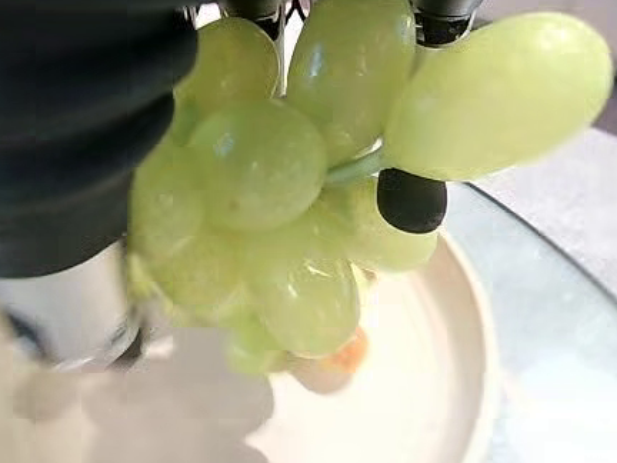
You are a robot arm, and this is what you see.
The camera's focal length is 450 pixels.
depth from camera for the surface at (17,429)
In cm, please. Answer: about 15.0 cm
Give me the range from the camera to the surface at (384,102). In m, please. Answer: about 0.095 m
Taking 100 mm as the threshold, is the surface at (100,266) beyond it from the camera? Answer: no
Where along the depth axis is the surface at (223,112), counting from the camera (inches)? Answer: about 3.9 in
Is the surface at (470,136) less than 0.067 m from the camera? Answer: no
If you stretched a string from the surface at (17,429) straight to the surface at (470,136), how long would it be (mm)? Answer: about 168 mm
